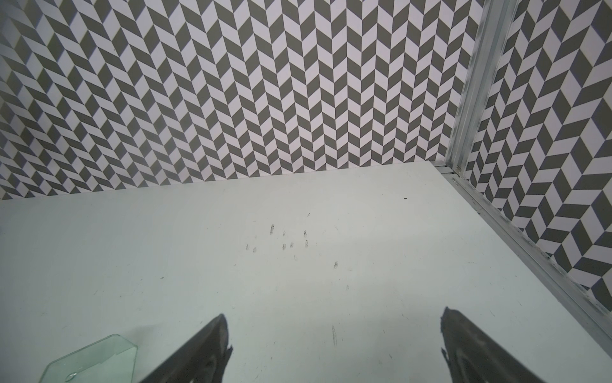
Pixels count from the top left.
Please verify whether the lens is less than 900 mm from pixel (270, 80). Return a boolean.
Answer:
True
Measured from the camera, is pixel (290, 153) farther than pixel (131, 302)? Return a boolean.
Answer:
True
What is the distance between the camera and pixel (525, 331)? (in millimeters) Roughly is fine.
Answer:
196 mm
How far are pixel (84, 158) and pixel (290, 153) from each other? (in millimeters) Roughly is fine.
Answer:
415 mm
What is the true 3D distance from pixel (184, 62) to pixel (525, 331)? (in millimeters) Roughly is fine.
Answer:
544 mm
Depth to pixel (184, 62), please. (in millimeters) Roughly is fine.
Answer:
351 mm
